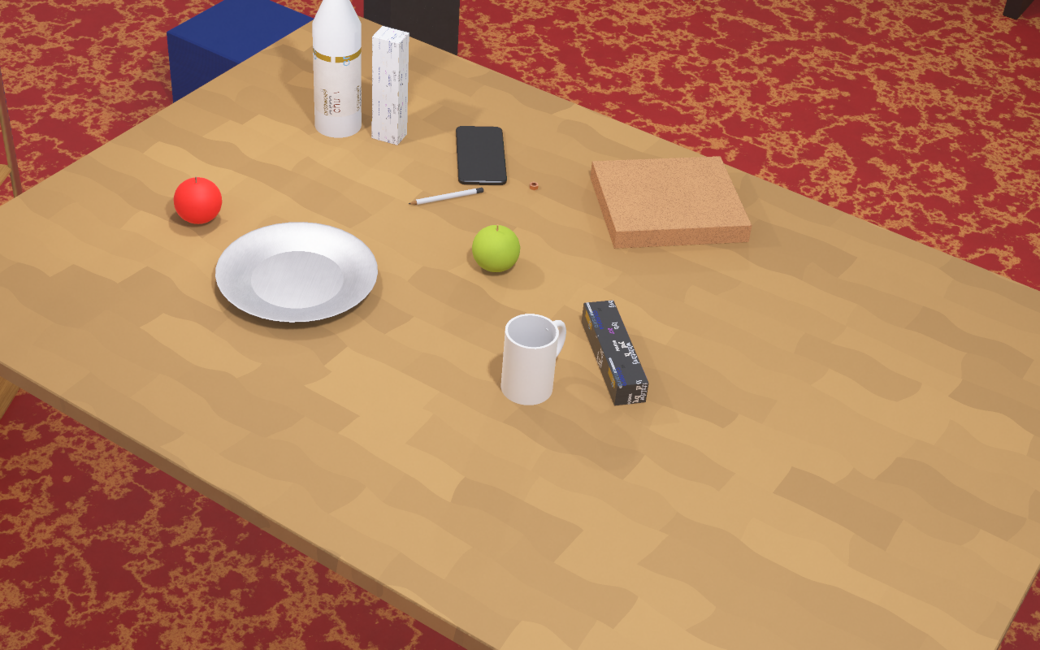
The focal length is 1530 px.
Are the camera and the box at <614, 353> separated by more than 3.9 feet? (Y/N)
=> Y
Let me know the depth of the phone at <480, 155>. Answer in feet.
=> About 8.0 feet
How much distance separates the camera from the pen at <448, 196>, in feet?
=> About 7.8 feet
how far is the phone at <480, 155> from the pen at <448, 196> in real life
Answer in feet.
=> About 0.4 feet
